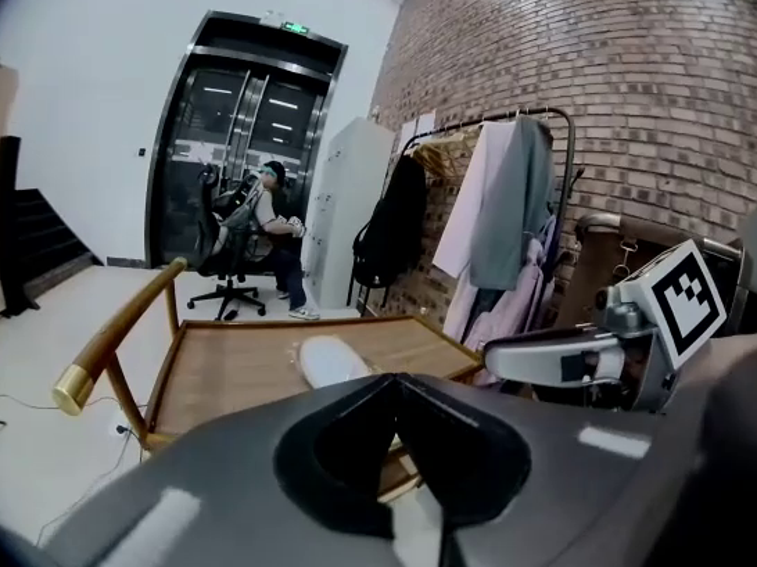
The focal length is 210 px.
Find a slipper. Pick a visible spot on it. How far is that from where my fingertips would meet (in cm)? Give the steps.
Where the fingertips would meet: at (404, 372), depth ≈ 11.0 cm
Slipper: at (334, 359), depth ≈ 35.2 cm
Forward = object depth − fingertip depth = 35.2 − 11.0 = 24.2 cm
Right of the fingertips ≈ -10.7 cm
Down from the fingertips ≈ 9.6 cm
Distance = √(forward² + right² + down²) = √(24.2² + (-10.7)² + 9.6²) = 28.1 cm
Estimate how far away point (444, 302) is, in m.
1.26
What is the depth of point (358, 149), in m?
1.68
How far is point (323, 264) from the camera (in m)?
1.92
